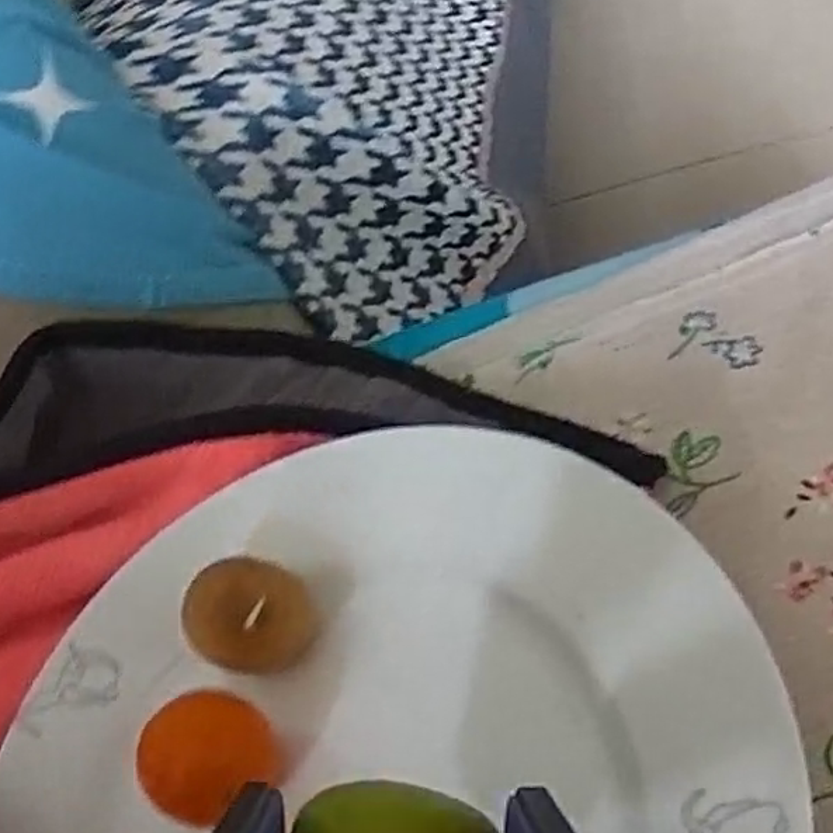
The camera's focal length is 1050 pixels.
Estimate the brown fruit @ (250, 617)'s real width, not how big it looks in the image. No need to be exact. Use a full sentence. The estimated width of the brown fruit @ (250, 617) is 3 cm.
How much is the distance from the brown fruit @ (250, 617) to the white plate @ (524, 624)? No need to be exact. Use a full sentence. As the crow flies, the brown fruit @ (250, 617) to the white plate @ (524, 624) is 6 cm.
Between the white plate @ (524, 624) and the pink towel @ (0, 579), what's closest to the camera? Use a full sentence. Out of the white plate @ (524, 624) and the pink towel @ (0, 579), closest to the camera is the white plate.
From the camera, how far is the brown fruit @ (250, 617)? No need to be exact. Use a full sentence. Measured from the camera, the brown fruit @ (250, 617) is 22 cm away.
